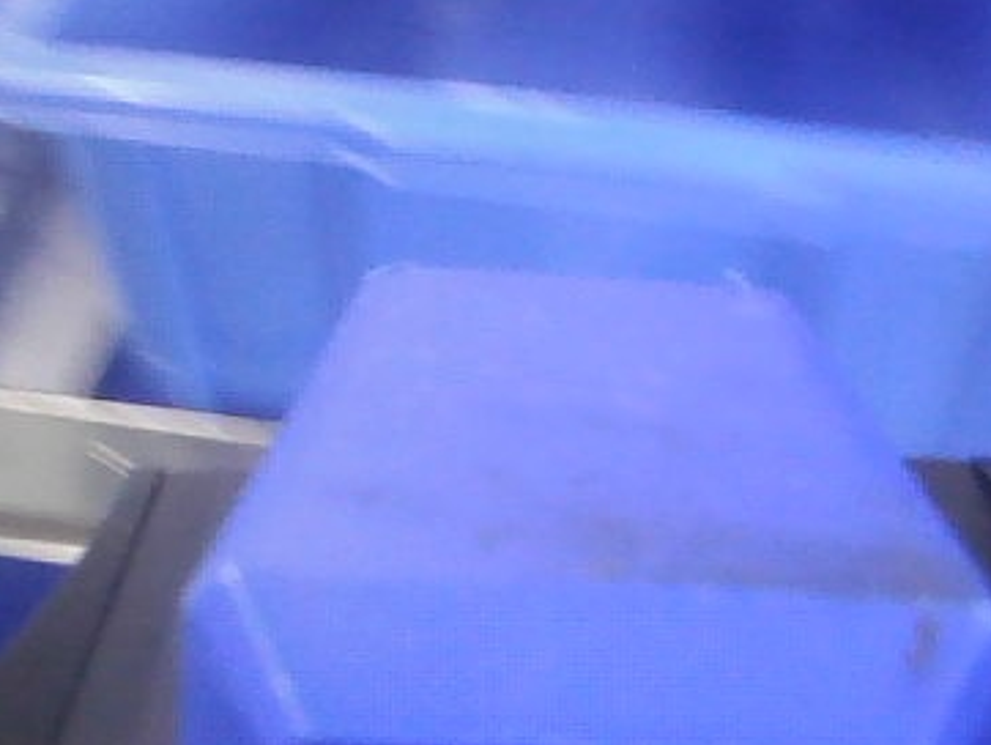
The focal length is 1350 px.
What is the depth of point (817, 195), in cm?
37.5
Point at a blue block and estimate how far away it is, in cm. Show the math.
Position in the image: (595, 587)
Edge pixels: (195, 577), (986, 577)
Span in pixels = 986 - 195 = 791 px
Physical span ≈ 4.2 cm
Distance = focal length · physical span / span in pixels = 1350 · 4.2 / 791 = 7.2 cm
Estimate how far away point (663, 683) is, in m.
0.07
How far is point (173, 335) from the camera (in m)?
0.47
